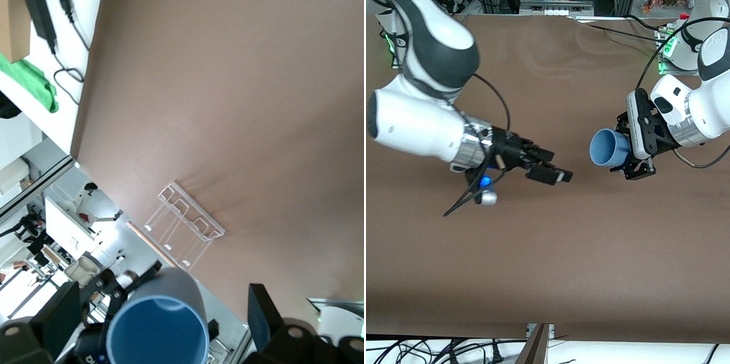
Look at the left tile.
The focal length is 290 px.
Alignment to the cup located at <158, 322>, two components please: lateral and vertical.
A: left by 0.5 inches / down by 2.9 inches B: left by 0.5 inches / up by 2.9 inches
A
How far forward of the tool tip is the cup located at <158, 322>, along the tool axis?
A: 5.3 inches B: 3.5 inches
B
